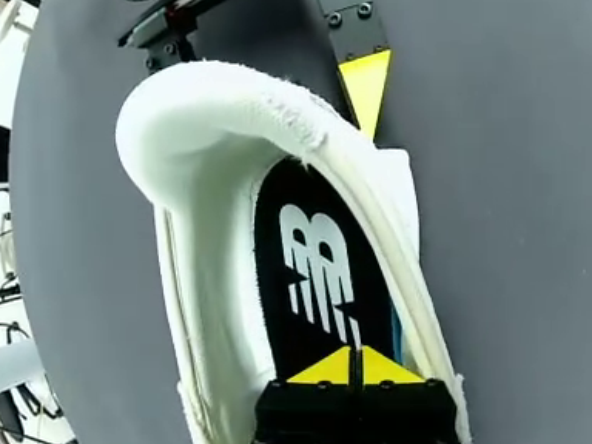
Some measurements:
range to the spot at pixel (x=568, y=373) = 12.6 cm
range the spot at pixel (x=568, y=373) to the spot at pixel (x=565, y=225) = 9.3 cm
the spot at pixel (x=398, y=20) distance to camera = 15.6 cm
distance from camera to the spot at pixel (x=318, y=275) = 12.3 cm
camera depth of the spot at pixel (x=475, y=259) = 14.5 cm
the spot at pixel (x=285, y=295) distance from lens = 12.9 cm
